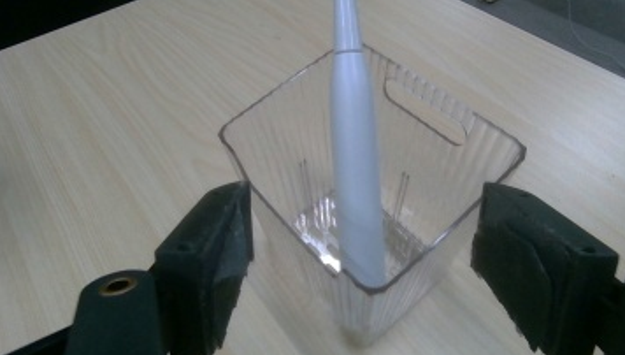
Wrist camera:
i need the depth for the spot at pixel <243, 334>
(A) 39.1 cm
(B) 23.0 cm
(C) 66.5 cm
B
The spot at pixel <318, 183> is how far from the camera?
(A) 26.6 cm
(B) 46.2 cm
A
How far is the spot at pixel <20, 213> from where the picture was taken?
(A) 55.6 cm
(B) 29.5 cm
B
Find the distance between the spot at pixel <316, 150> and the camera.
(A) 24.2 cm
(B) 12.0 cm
A
